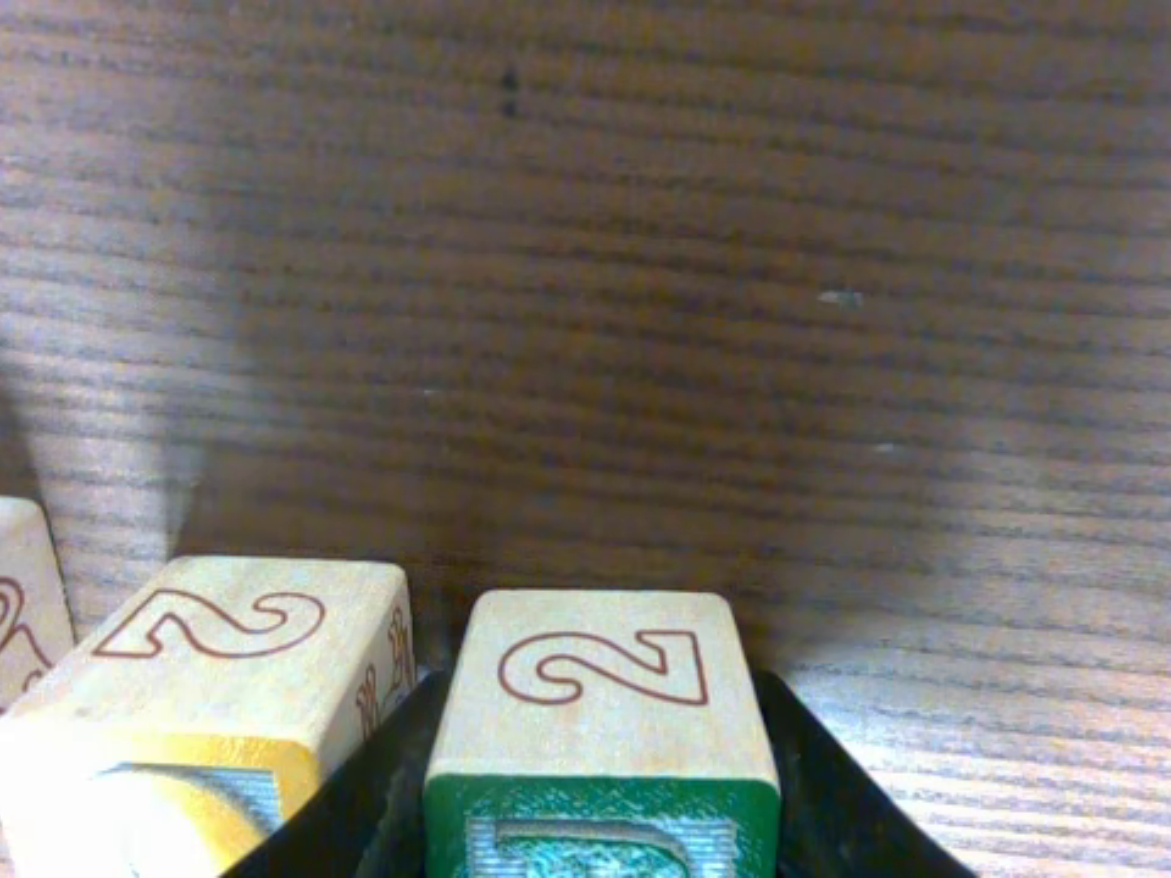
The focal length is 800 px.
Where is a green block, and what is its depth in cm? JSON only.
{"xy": [601, 732], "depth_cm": 7.1}
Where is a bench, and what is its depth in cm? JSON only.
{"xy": [777, 293], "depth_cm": 8.1}
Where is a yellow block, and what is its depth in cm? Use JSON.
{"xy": [203, 708], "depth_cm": 6.9}
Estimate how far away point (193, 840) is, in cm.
7.1
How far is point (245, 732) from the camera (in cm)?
6.7
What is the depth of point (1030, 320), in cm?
8.1
